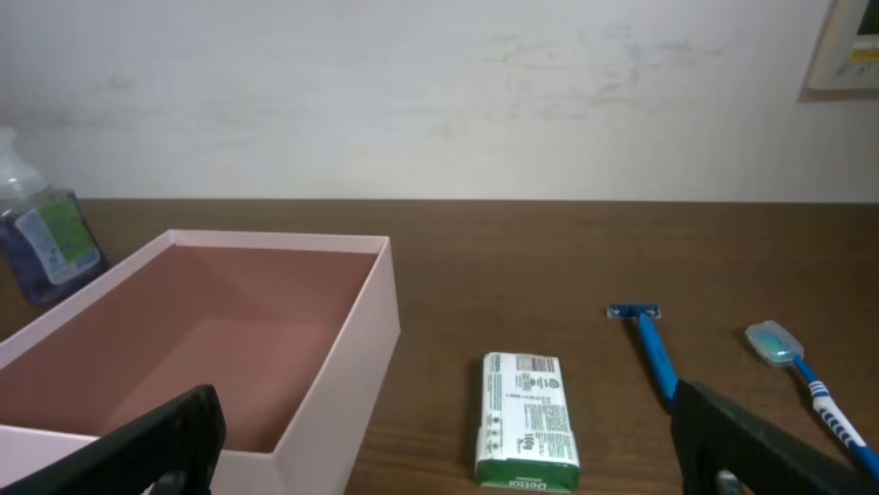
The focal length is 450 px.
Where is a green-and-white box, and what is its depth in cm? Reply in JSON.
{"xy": [526, 420], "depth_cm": 26.4}
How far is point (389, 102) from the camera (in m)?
0.58
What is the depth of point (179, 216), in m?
0.63
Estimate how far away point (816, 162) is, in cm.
54.8
